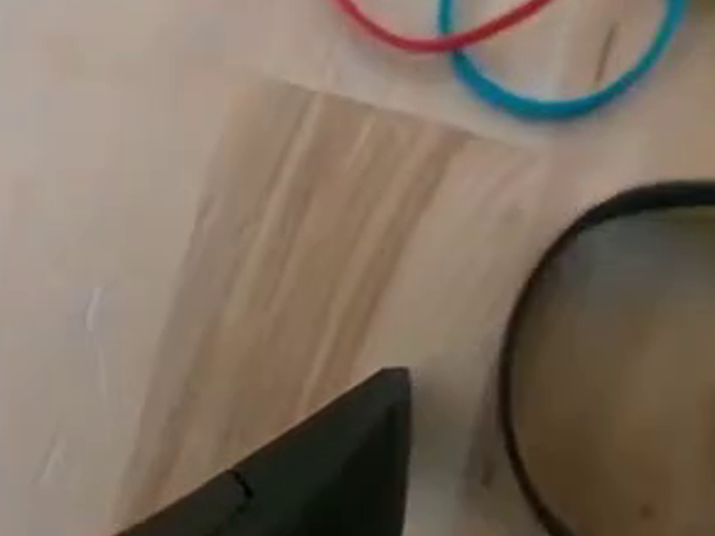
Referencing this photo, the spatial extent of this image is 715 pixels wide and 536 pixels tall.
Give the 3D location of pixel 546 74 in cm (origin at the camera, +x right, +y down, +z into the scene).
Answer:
(2.6, -2.6, 10.6)

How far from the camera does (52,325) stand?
115mm

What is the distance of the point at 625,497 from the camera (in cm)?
10.3

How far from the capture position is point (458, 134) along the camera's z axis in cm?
10.8

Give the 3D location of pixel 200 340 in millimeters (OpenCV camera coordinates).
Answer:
(-20, 10, 112)

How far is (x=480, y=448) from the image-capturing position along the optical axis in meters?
0.106

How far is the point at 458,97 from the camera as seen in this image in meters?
0.108

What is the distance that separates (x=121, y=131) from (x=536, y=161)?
56 mm

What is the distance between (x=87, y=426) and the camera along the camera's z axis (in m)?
0.113

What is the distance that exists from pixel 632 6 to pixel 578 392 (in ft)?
0.176

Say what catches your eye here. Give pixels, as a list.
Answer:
- black band [558, 347]

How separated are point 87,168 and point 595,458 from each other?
79mm

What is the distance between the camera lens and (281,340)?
110 mm

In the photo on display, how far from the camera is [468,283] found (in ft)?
0.351

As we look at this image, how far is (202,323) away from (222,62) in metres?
0.035
